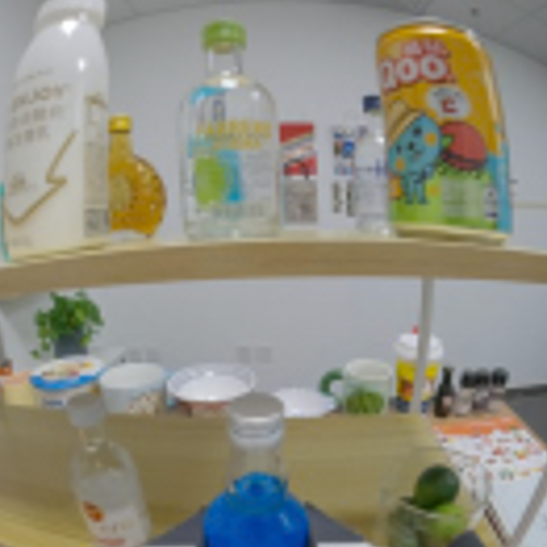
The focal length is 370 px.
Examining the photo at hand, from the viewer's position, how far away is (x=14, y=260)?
128mm

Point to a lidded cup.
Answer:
(415, 382)

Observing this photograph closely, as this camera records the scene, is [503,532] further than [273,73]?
No

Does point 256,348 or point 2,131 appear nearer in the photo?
point 2,131

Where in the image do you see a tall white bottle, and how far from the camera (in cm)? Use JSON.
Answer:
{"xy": [56, 123], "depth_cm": 12.6}

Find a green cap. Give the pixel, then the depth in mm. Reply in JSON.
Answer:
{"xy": [223, 35], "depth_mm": 128}

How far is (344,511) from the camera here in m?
0.194

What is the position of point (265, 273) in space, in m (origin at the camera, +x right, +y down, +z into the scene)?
(-0.002, 0.000, 0.107)

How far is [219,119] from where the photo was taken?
123 mm

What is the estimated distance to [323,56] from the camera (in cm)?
183.2

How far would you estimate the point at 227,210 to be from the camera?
125 millimetres

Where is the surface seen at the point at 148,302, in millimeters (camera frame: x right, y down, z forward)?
(-710, 153, 1991)

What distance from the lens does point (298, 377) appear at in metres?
2.042

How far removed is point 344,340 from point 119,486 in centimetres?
194.8

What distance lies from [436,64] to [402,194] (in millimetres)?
57

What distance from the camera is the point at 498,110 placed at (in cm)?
11.3

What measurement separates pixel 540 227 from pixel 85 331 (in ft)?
8.810

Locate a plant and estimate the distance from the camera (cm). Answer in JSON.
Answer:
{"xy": [68, 319], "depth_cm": 126.8}

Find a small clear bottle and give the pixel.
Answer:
[102, 486]

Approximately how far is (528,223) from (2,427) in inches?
102.71

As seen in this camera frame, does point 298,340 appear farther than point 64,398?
Yes

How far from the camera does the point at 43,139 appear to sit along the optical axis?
0.124m

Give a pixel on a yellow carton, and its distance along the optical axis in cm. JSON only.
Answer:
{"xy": [444, 127], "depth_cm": 11.5}
